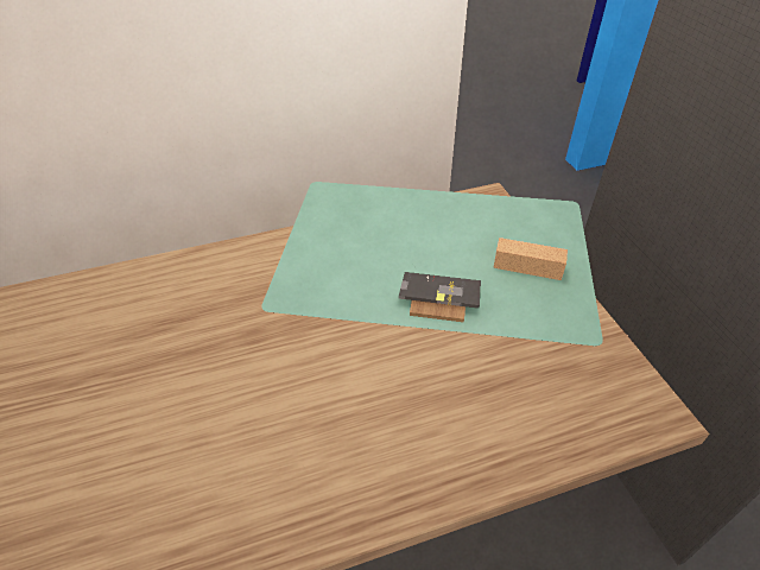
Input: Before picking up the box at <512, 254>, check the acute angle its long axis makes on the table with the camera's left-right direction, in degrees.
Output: 16°
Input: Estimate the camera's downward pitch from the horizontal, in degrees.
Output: 45°
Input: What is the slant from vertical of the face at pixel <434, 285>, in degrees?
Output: 80°
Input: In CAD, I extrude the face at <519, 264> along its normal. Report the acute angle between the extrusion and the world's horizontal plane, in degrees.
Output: 0°
